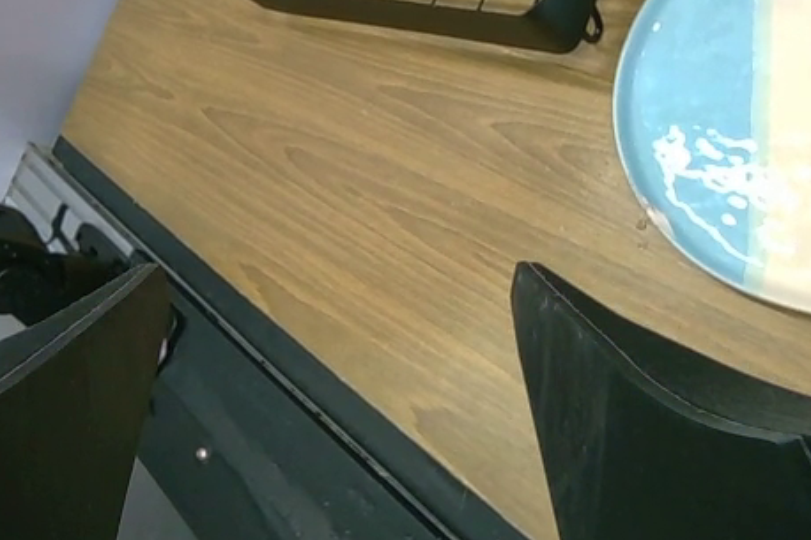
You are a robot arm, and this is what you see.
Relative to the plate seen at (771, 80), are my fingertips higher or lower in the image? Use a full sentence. In the image, the fingertips appear lower than the plate seen at (771, 80).
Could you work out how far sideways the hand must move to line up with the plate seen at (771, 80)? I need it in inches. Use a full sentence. The arm's lateral step to align the jaws with the plate seen at (771, 80) is 7.7 inches right.
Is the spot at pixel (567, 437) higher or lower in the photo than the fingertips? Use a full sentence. The spot at pixel (567, 437) is lower in the photo.
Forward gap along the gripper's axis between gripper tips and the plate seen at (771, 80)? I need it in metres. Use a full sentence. Projected onto the approach axis, the distance from the fingertips to the plate seen at (771, 80) comes to 0.160 metres.
